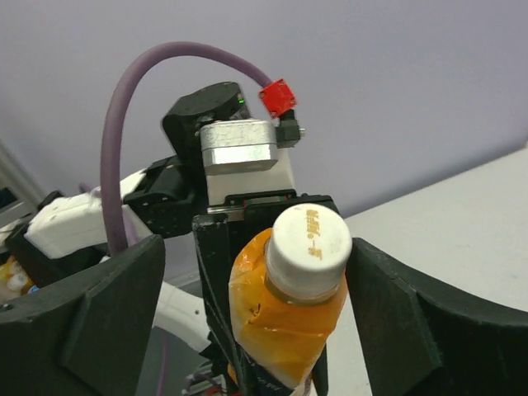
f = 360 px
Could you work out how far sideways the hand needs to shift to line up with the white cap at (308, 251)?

20 mm right.

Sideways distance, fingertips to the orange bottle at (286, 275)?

12 mm right.

